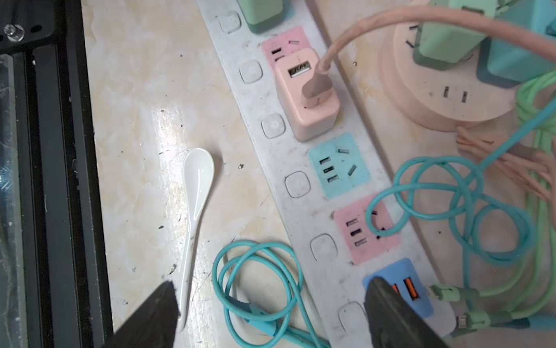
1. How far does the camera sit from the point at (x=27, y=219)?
roughly 21.6 centimetres
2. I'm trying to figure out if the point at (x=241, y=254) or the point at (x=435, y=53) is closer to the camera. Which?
the point at (x=435, y=53)
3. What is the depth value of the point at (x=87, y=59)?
roughly 22.5 centimetres
